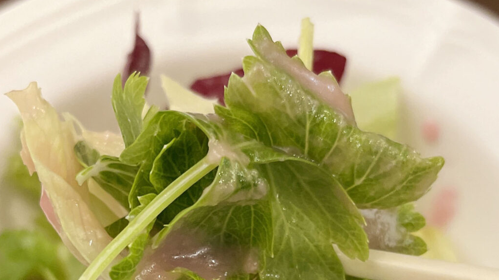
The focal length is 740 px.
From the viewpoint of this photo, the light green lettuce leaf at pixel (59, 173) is 13 cm away.
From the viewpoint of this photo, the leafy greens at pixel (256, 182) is 12 cm away.
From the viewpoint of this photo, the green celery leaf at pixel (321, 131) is 12 cm away.
